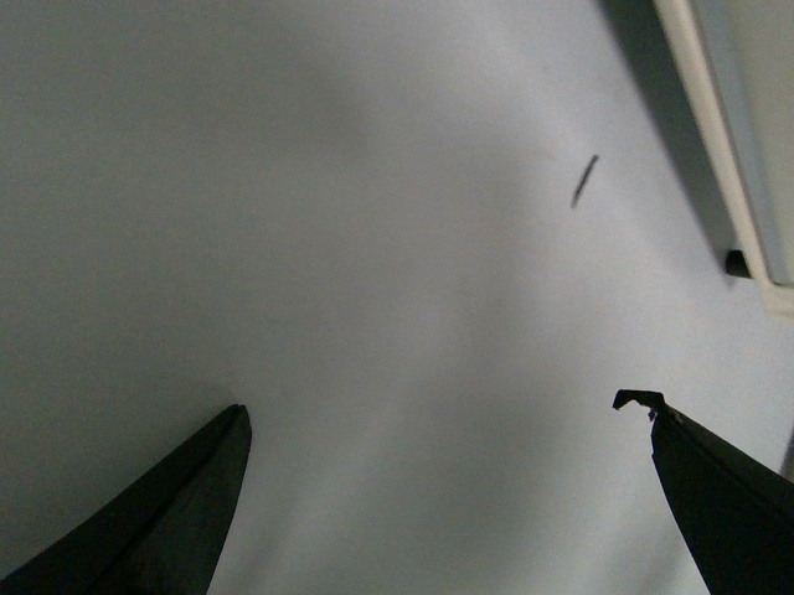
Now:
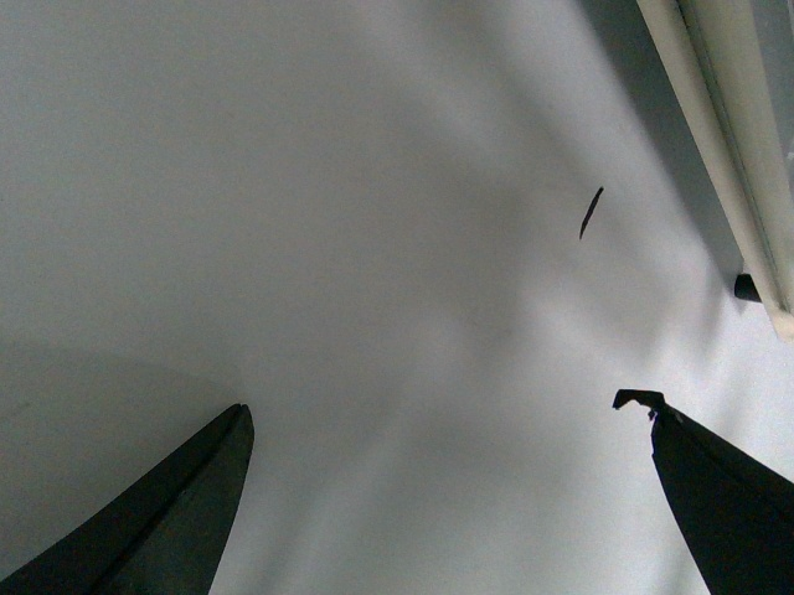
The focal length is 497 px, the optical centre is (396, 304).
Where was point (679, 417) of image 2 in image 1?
on the gripper
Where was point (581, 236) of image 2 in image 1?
[574, 204]
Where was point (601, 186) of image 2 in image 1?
[595, 154]
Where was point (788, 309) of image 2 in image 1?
[780, 286]
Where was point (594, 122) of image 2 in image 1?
[590, 85]
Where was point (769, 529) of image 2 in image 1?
on the gripper
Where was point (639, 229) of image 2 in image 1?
[632, 200]
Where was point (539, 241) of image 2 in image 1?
[531, 208]
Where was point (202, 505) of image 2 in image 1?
on the gripper
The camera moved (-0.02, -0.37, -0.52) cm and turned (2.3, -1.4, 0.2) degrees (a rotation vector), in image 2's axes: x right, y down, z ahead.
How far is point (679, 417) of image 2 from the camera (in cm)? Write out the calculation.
In image 1: it moves with the camera, so can't triangulate
Estimated depth ≈ 9.3 cm
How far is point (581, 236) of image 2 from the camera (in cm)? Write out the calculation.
In image 1: (574, 204)
Lens distortion: small
With the camera's turn undone = (574, 204) rotated by (-2.3, 1.4, -0.2) degrees = (586, 223)
Shift in y = 223 − 236 = -13 px
Pixels from centre = 223 − 304 = -81 px
Depth = (focal length × move down − pixels from centre × move ahead) ÷ shift = (497 × (-0.37) − (-81) × (-0.52)) ÷ (-13) = (-183.89 − 42.12) ÷ (-13) = -226.01 ÷ (-13) = 17.4 cm
